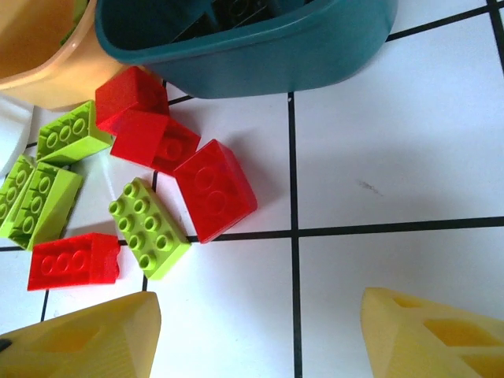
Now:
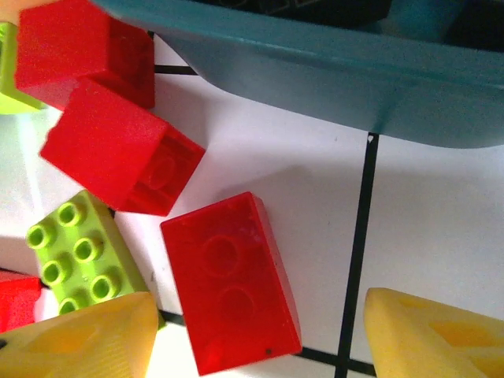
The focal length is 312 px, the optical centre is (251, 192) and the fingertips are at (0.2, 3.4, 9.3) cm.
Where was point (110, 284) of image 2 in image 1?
[154, 220]
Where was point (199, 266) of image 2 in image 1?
[195, 187]
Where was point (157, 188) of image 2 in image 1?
[173, 160]
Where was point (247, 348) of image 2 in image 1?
[224, 219]
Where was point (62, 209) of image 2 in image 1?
[125, 188]
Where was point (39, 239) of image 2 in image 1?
[115, 208]
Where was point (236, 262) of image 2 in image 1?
[213, 178]
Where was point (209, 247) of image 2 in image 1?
[199, 175]
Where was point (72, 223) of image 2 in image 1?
[131, 193]
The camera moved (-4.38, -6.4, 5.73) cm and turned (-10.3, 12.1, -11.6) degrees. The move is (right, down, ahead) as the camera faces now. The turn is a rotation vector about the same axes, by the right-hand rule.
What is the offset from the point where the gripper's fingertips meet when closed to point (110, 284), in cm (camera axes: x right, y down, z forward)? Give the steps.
In image 1: (154, 220)
Lens distortion: small
Without the rotation = (154, 220) rotated by (10.3, -12.1, 11.6) degrees = (77, 135)
Disparity in y = 135 - 284 = -149 px
Pixels from centre = 135 - 192 = -57 px
Depth = (focal length * move down - pixels from centre * move ahead) / disparity = (312 * (-6.4) - (-57) * 5.73) / (-149) = (-1996.8 - (-326.61)) / (-149) = -1670.19 / (-149) = 11.2 cm
Right of the camera = (x - centre x) * depth / focal length = (110 - 251) * 11.2 / 312 = -5.1 cm
Down from the camera = (y - centre y) * depth / focal length = (284 - 192) * 11.2 / 312 = 3.3 cm
From the fingertips = (right, down, depth) - fingertips = (-5.1, 3.3, 11.2) - (0.2, 3.4, 9.3) = (-5.3, -0.1, 1.9) cm
Between the fingers? no
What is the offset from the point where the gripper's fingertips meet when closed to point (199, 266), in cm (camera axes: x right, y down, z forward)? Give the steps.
In image 1: (195, 187)
Lens distortion: small
Without the rotation = (195, 187) rotated by (10.3, -12.1, 11.6) degrees = (130, 109)
Disparity in y = 109 - 266 = -157 px
Pixels from centre = 109 - 192 = -83 px
Depth = (focal length * move down - pixels from centre * move ahead) / disparity = (312 * (-6.4) - (-83) * 5.73) / (-157) = (-1996.8 - (-475.59)) / (-157) = -1521.21 / (-157) = 9.7 cm
Right of the camera = (x - centre x) * depth / focal length = (199 - 251) * 9.7 / 312 = -1.6 cm
Down from the camera = (y - centre y) * depth / focal length = (266 - 192) * 9.7 / 312 = 2.3 cm
From the fingertips = (right, down, depth) - fingertips = (-1.6, 2.3, 9.7) - (0.2, 3.4, 9.3) = (-1.8, -1.1, 0.4) cm
Between the fingers? maybe
